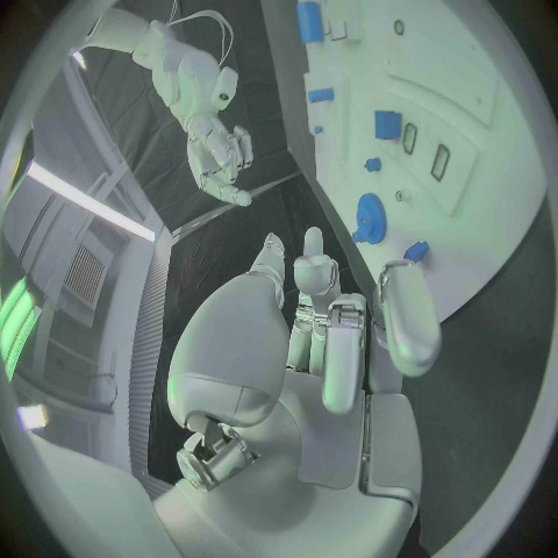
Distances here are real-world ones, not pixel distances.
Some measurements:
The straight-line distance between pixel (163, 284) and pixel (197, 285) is 44.6 centimeters.
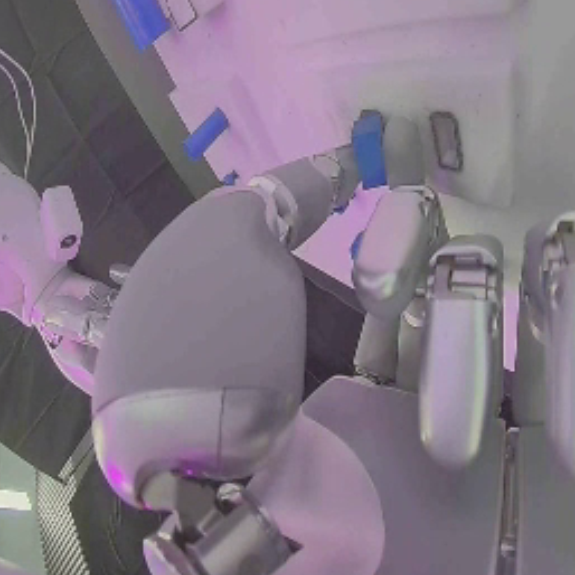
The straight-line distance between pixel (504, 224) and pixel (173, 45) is 29.0 centimeters.
